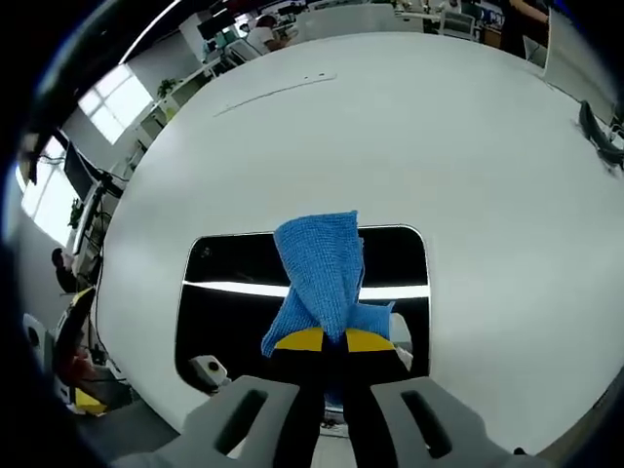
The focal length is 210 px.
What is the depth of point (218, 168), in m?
0.246
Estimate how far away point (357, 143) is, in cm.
19.9
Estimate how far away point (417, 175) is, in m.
0.167
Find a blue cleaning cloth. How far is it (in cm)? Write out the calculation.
Location: (319, 248)
Endpoints: (311, 215), (329, 337)
Apparent size = sqrt((329 - 311)^2 + (337 - 215)^2) = 123 px
Actual size ≈ 6.8 cm
Depth = focal length * actual size / apparent size = 210 * 6.8 / 123 = 11.6 cm
